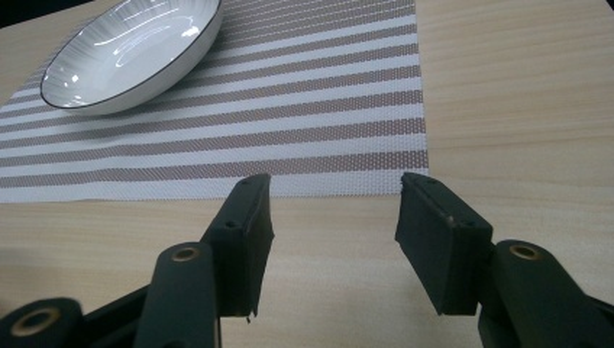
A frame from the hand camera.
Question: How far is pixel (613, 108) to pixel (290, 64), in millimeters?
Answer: 191 millimeters.

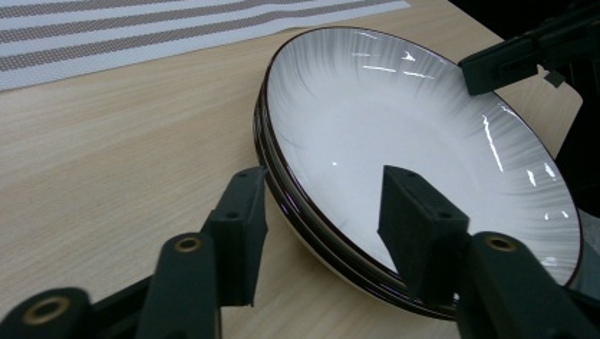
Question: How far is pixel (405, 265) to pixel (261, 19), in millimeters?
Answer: 256 millimeters.

